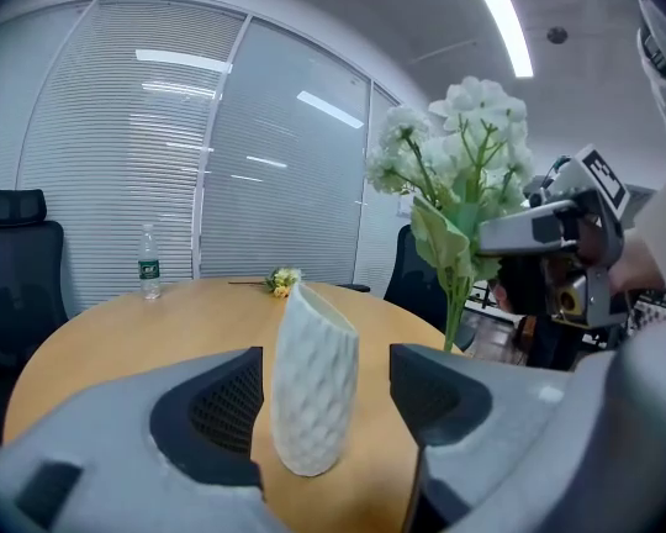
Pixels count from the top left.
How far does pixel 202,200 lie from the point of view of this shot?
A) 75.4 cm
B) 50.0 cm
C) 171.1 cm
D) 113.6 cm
A
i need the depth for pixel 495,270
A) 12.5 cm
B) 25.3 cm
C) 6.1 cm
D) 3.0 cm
A
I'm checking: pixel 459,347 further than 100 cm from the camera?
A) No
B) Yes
A
